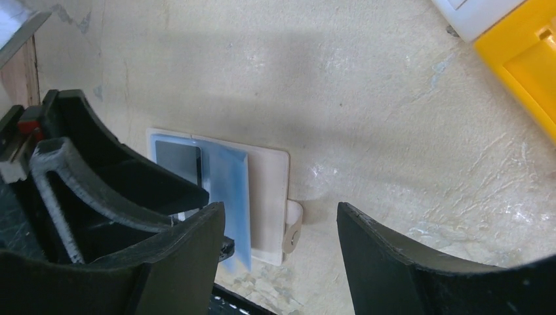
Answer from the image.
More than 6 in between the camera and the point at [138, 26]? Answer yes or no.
yes

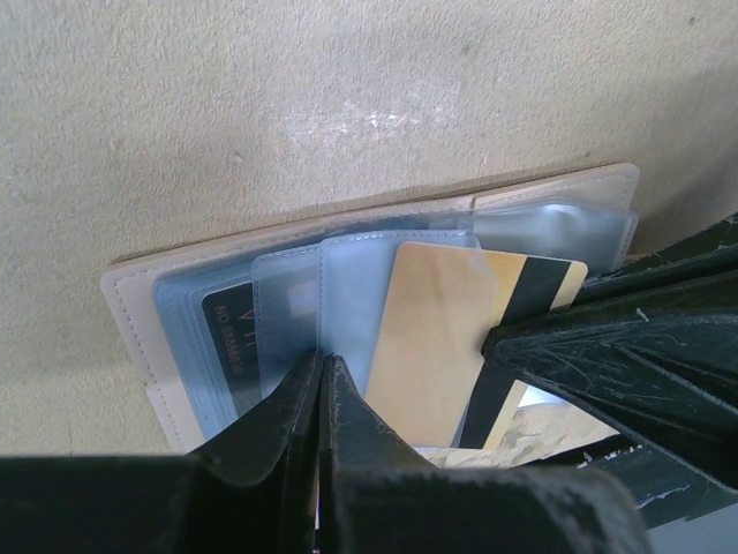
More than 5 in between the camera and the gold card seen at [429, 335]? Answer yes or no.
yes

